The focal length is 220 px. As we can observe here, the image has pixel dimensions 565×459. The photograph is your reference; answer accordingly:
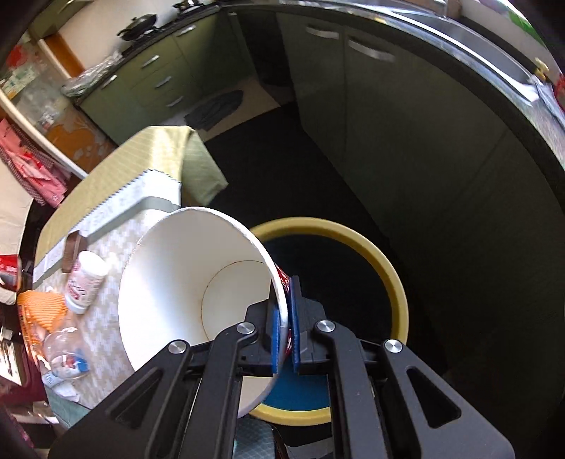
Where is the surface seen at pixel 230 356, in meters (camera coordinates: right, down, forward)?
(-0.016, 0.040, 0.062)

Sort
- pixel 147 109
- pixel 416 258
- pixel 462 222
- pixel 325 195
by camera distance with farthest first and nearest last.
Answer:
pixel 147 109, pixel 325 195, pixel 416 258, pixel 462 222

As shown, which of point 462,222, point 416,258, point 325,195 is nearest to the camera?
point 462,222

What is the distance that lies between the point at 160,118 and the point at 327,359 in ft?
6.41

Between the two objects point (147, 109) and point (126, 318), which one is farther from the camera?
point (147, 109)

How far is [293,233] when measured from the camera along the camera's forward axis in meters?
0.24

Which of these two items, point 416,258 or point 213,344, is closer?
point 213,344

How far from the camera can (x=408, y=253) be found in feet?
2.08

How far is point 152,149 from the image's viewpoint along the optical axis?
282mm

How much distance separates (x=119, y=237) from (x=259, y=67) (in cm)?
140.2

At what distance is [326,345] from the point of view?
0.228 feet

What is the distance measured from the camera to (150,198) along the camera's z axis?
0.791ft

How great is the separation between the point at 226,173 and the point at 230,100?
80.7 cm

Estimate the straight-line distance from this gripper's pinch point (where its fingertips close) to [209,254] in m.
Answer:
0.07

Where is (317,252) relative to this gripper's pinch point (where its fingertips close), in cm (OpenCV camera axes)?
(4.4, -1.3, 12.9)

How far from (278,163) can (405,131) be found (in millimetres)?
743

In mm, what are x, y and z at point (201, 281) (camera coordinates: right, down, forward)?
(-66, 41, 171)

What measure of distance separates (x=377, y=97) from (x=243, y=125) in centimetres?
104.0

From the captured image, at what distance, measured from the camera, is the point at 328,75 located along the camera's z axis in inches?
20.57

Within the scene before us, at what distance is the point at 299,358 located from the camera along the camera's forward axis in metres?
0.07

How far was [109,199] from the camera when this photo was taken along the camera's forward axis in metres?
0.27

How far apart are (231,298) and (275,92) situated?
1.34 metres

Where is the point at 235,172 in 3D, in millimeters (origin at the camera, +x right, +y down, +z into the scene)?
(-238, -317, 1105)

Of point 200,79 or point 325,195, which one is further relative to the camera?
point 200,79

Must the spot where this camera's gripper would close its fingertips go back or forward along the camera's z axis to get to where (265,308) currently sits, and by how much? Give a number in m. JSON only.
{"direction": "back", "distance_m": 0.037}

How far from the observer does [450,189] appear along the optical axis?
0.33 meters

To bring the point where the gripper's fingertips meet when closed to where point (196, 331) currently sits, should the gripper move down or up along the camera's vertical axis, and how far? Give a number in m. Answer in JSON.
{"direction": "down", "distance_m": 0.047}
